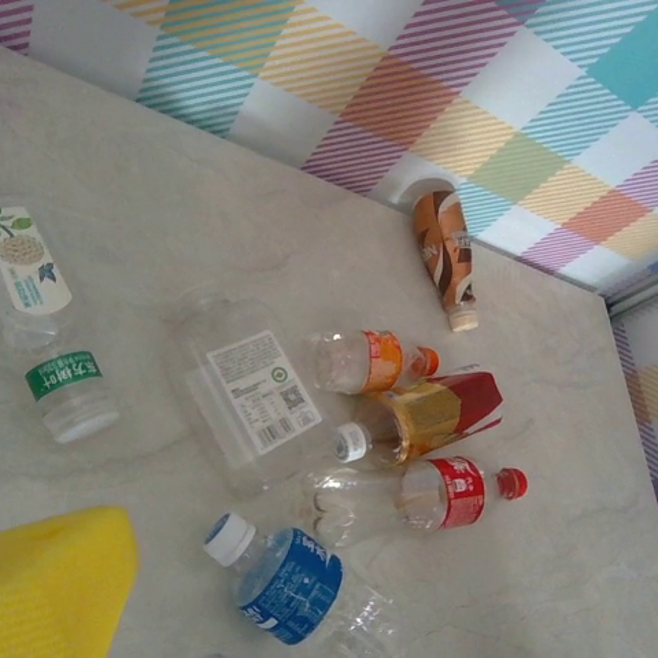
(1) How far away is the blue-capped bottle @ 295,588 from the hand's fingertips? I need it in centimeters.
Solution: 29.5 cm.
(2) lateral offset of the green label from the gripper fingers? I need it in centimeters.
Solution: 20.4 cm left.
